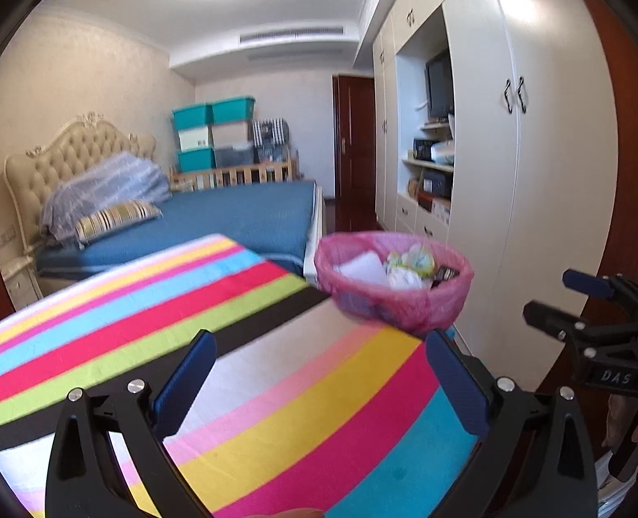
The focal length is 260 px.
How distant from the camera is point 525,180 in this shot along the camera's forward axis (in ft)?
1.859

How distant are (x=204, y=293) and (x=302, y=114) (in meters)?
4.005

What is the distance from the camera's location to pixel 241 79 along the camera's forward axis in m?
3.295

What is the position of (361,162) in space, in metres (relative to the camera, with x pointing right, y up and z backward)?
(0.651, 1.477, -3.695)

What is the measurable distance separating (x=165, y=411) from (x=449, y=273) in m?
0.356

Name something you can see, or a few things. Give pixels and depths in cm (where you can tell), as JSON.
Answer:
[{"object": "striped tablecloth", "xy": [157, 319], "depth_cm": 27.4}, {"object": "bin", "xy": [395, 286]}]

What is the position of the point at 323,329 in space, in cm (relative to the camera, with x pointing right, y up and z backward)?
(0.5, -7.6, -26.8)

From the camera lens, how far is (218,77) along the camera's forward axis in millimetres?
3256

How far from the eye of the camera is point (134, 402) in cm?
5.1

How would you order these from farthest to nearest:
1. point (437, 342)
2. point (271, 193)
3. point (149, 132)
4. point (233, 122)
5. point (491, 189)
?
point (233, 122)
point (149, 132)
point (271, 193)
point (491, 189)
point (437, 342)

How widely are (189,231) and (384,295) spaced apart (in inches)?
39.25

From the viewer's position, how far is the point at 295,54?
2.898m

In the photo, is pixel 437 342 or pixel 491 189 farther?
pixel 491 189

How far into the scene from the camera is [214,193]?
6.205 feet

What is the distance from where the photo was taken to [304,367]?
220mm

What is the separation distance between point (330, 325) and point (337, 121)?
3882 millimetres

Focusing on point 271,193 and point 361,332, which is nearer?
point 361,332

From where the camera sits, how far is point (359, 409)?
0.176 m
